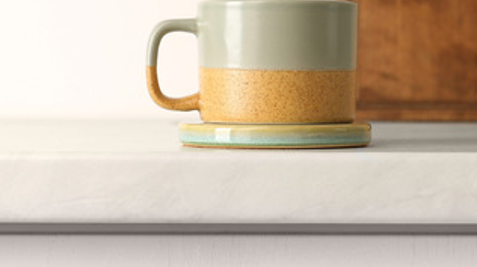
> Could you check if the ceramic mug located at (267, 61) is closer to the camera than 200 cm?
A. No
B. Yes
B. Yes
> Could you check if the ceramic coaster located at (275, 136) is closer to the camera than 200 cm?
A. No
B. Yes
B. Yes
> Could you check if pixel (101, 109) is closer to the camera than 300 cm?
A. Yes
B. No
A. Yes
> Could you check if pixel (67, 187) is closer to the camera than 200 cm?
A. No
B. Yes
B. Yes
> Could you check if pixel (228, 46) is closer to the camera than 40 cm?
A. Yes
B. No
B. No
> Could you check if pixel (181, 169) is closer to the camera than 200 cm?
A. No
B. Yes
B. Yes
